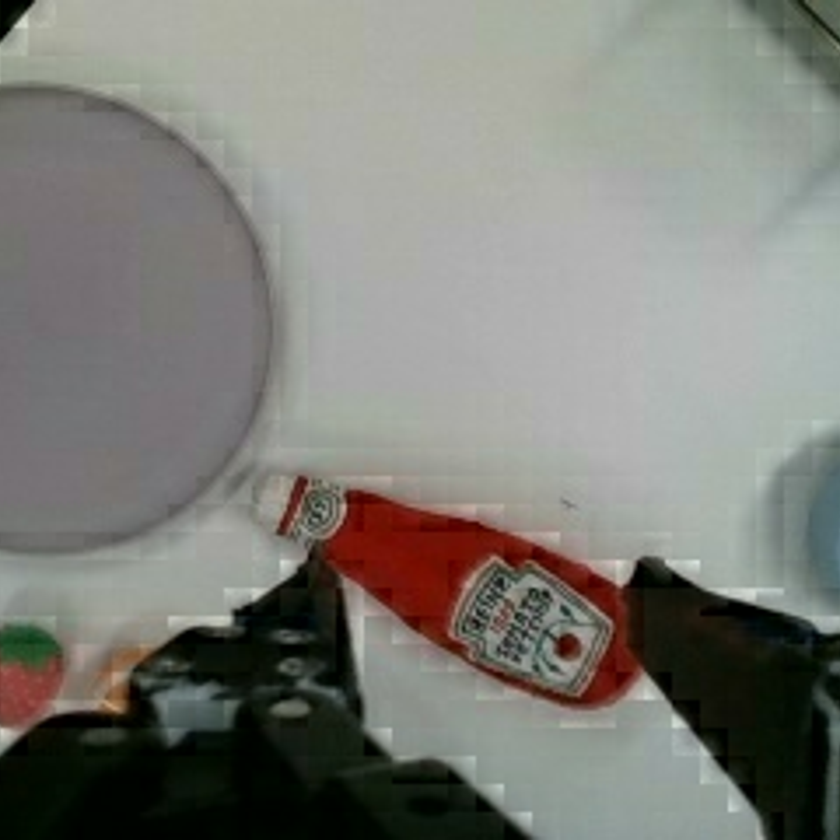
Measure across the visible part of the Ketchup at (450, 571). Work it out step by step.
Physical size ~ 6.2 cm
Endpoints: (425, 634), (470, 524)
Size in pixels = sqrt((470 - 425)**2 + (634 - 524)**2) = 119 px
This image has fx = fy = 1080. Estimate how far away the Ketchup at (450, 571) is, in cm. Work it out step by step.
Distance = focal length * physical size / size in pixels = 1080 * 6.2 / 119 = 56.3 cm
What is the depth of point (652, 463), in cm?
59.2
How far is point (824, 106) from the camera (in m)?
0.596
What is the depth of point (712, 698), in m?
0.155
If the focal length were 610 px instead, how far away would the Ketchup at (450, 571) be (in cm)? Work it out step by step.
Distance = focal length * physical size / size in pixels = 610 * 6.2 / 119 = 31.8 cm
